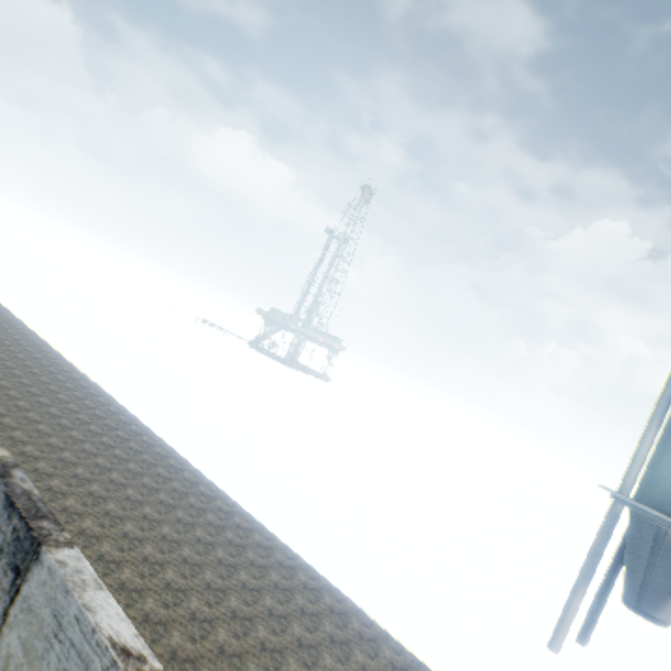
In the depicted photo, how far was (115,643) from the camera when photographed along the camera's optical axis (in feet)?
9.37

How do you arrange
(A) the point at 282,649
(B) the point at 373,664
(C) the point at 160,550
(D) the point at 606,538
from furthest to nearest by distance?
(D) the point at 606,538, (C) the point at 160,550, (B) the point at 373,664, (A) the point at 282,649

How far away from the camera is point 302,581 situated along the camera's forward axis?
577 inches

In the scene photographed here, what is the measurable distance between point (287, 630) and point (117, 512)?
16.4 ft

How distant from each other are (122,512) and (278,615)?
180 inches

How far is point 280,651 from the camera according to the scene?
434 inches

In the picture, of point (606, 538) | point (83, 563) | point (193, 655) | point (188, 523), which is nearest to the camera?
point (83, 563)

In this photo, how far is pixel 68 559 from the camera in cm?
344

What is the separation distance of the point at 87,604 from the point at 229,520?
564 inches

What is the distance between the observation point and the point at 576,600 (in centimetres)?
1768

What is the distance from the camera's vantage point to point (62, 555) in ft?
11.3

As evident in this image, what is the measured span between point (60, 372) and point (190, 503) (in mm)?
12178

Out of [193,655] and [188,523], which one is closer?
[193,655]

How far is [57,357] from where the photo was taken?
28.4m

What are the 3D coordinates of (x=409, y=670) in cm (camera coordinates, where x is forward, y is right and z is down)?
(1246, 159, 718)

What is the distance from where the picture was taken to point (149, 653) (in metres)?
2.89

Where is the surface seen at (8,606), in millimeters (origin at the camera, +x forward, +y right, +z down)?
(3513, -1926, 1610)

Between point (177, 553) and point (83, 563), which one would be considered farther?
point (177, 553)

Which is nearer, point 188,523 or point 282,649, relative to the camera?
point 282,649

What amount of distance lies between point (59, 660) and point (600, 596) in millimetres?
20852

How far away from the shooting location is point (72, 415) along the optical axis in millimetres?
20243

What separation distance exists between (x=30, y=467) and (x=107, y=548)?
12.3 feet

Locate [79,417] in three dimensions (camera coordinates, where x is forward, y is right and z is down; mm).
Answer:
(20407, -8648, 2841)
